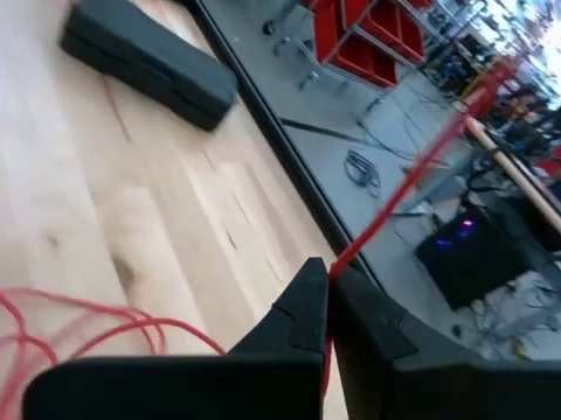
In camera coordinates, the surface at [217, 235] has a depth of 1 ft.
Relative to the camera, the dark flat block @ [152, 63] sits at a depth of 1 ft.
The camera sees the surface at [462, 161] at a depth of 8 ft.
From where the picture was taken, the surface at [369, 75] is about 11 ft away.
